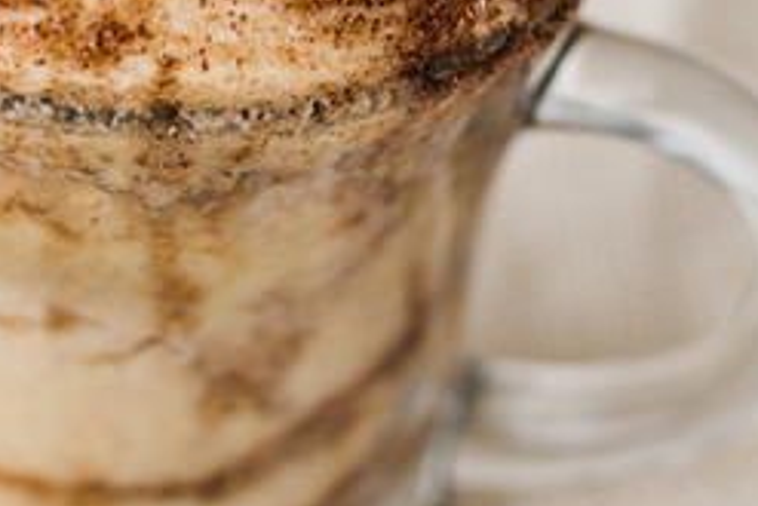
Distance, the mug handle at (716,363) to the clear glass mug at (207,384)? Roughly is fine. The vector from the mug handle at (716,363) to the clear glass mug at (207,384) has a length of 0.07 m.
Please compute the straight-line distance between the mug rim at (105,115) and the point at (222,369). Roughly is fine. The distance of the mug rim at (105,115) from the point at (222,369) is about 0.05 m.
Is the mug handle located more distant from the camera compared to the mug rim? yes
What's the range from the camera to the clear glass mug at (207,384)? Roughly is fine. Seen from the camera, the clear glass mug at (207,384) lies at a depth of 0.36 m.
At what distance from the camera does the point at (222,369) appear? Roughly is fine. Looking through the camera, the point at (222,369) is about 0.36 m away.
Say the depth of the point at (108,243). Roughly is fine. Seen from the camera, the point at (108,243) lies at a depth of 0.34 m.
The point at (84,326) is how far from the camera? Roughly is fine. Relative to the camera, the point at (84,326) sits at a depth of 0.35 m.
